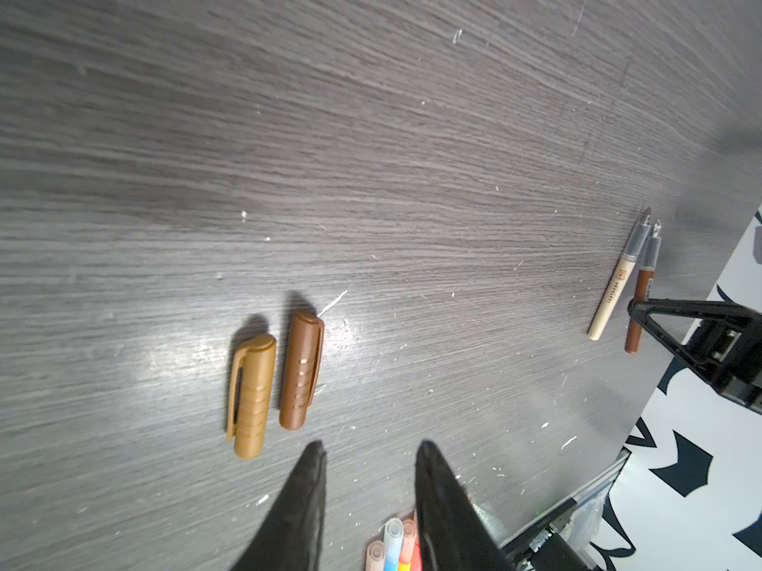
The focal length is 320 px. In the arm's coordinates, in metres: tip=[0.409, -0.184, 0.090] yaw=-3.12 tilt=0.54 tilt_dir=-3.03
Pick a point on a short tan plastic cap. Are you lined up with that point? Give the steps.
Short tan plastic cap: pixel (251, 398)
Where the gripper would land: (293, 349)
Offset right in the image ≈ -0.021 m
Offset up in the image ≈ -0.017 m
Image right, in the arm's axes = (cos(yaw), sin(yaw)) = (cos(-3.12), sin(-3.12)) = (-1.000, -0.022)
Image up, in the arm's axes = (-sin(yaw), cos(yaw)) = (0.022, -1.000)
Move = offset right × image right + offset up × image up = -0.021 × (-1.000, -0.022) + (-0.017) × (0.022, -1.000) = (0.021, 0.017) m
Target = tip + move = (0.409, -0.184) + (0.021, 0.017) = (0.430, -0.167) m
Distance to move = √(0.021² + 0.017²) = 0.027 m
Lined up (within 0.02 m)? 0.027 ≥ 0.02, so no
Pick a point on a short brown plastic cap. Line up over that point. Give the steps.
Short brown plastic cap: pixel (299, 371)
Where the gripper would land: (293, 349)
Offset right in the image ≈ 0.001 m
Offset up in the image ≈ -0.012 m
Image right, in the arm's axes = (cos(yaw), sin(yaw)) = (cos(-3.12), sin(-3.12)) = (-1.000, -0.022)
Image up, in the arm's axes = (-sin(yaw), cos(yaw)) = (0.022, -1.000)
Move = offset right × image right + offset up × image up = 0.001 × (-1.000, -0.022) + (-0.012) × (0.022, -1.000) = (-0.001, 0.012) m
Target = tip + move = (0.409, -0.184) + (-0.001, 0.012) = (0.408, -0.172) m
Distance to move = √((-0.001)² + 0.012²) = 0.012 m
Already lined up (within 0.02 m)? 0.012 < 0.02, so yes
